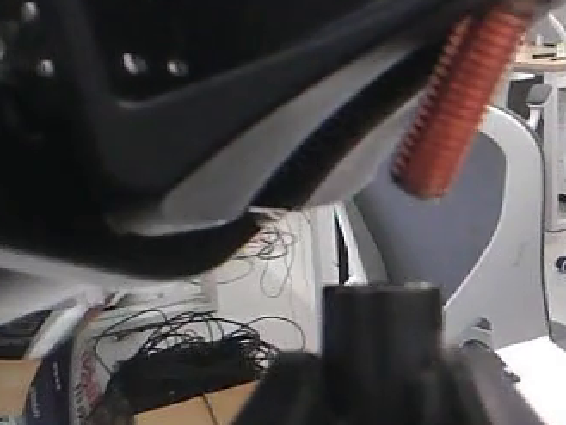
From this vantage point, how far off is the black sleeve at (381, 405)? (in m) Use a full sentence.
The black sleeve at (381, 405) appears at a camera distance of 0.11 m.

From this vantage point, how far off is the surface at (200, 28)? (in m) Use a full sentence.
The surface at (200, 28) appears at a camera distance of 0.12 m.

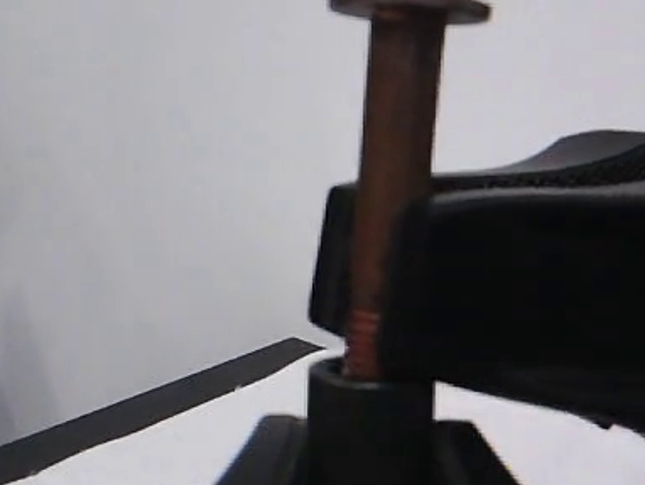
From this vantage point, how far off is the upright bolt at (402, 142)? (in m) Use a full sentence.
The upright bolt at (402, 142) appears at a camera distance of 0.10 m.

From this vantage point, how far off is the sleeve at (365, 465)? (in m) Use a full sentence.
The sleeve at (365, 465) appears at a camera distance of 0.11 m.

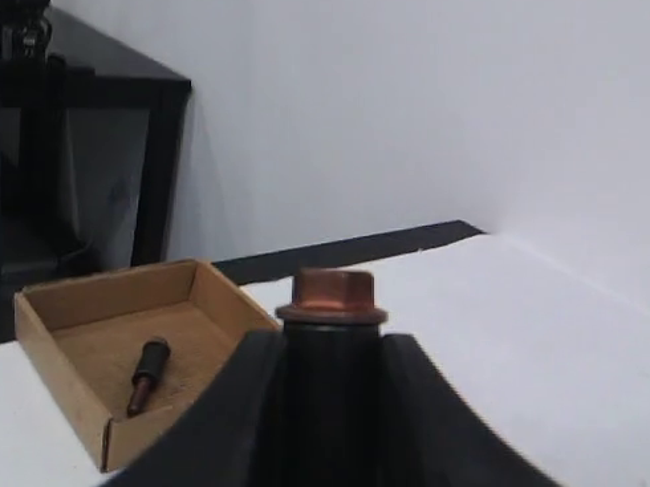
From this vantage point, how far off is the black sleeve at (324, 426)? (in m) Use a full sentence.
The black sleeve at (324, 426) appears at a camera distance of 0.11 m.

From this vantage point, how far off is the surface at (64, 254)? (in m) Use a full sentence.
The surface at (64, 254) appears at a camera distance of 1.99 m.

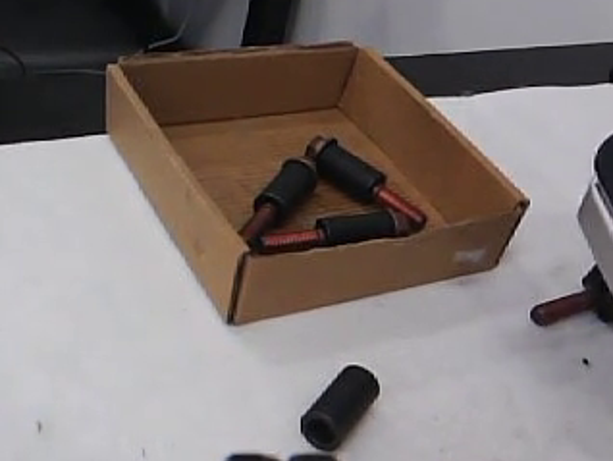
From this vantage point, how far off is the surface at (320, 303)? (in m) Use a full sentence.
The surface at (320, 303) appears at a camera distance of 0.42 m.

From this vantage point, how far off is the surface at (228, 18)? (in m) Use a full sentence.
The surface at (228, 18) appears at a camera distance of 1.72 m.

